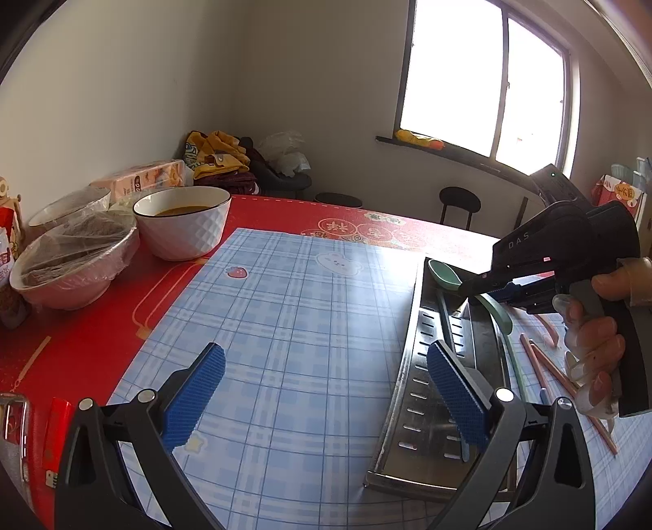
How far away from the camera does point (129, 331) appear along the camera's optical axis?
18.4 centimetres

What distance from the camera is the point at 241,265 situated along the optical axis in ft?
1.024

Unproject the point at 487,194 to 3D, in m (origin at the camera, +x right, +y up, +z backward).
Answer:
(0.962, 0.451, -1.202)

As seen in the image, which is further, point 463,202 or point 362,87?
point 463,202

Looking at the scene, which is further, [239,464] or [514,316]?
[514,316]

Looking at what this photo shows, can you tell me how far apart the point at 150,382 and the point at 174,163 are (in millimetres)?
606

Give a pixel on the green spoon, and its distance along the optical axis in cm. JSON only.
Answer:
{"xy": [444, 274], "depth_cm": 30.0}

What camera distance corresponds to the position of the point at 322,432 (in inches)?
5.73

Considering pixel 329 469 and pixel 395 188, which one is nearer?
pixel 329 469

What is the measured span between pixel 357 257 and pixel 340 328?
0.508 feet

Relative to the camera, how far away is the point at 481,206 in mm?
1241

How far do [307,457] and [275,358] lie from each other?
3.48 inches

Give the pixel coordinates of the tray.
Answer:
[412, 383]

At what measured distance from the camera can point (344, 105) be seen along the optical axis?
3.418 ft

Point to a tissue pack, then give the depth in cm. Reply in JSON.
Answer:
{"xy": [143, 184], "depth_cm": 45.3}

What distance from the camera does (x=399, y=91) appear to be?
0.995 meters

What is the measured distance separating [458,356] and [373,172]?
1.156 m

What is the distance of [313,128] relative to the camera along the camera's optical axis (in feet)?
3.619

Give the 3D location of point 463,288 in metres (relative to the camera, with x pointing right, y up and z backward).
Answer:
(0.139, -0.017, -0.223)

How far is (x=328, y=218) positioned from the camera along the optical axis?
502 millimetres
